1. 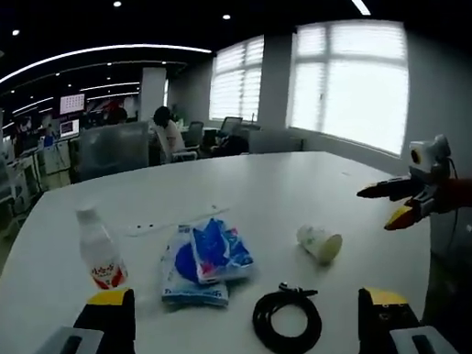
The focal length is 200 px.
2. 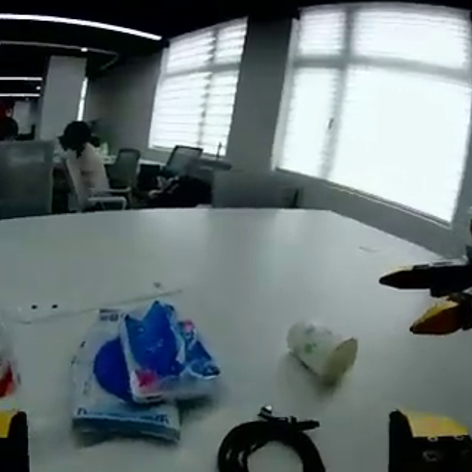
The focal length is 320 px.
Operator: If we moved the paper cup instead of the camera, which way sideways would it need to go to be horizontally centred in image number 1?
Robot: left
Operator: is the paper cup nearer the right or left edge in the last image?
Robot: right
